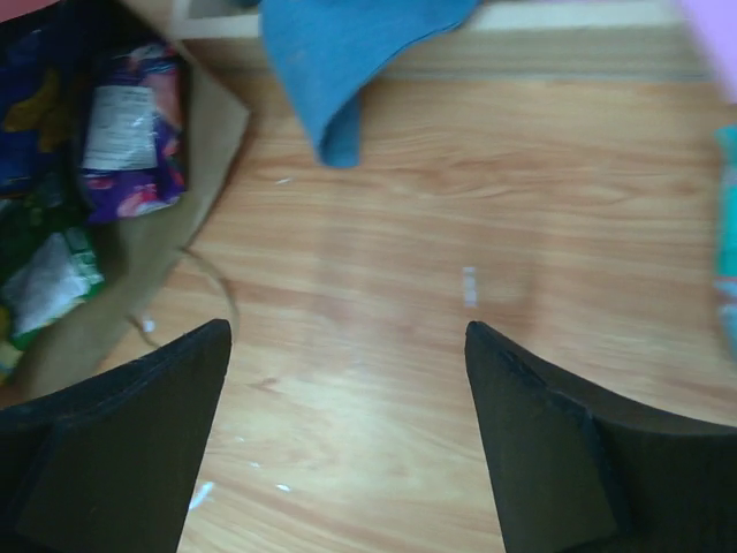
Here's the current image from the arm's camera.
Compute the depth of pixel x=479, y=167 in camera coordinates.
approximately 29 centimetres
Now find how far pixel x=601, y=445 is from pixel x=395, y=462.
approximately 24 centimetres
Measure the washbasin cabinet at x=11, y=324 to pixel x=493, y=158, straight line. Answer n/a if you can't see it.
n/a
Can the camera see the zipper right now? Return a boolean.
false
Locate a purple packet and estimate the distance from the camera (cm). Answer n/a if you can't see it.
x=127, y=138, 31 centimetres
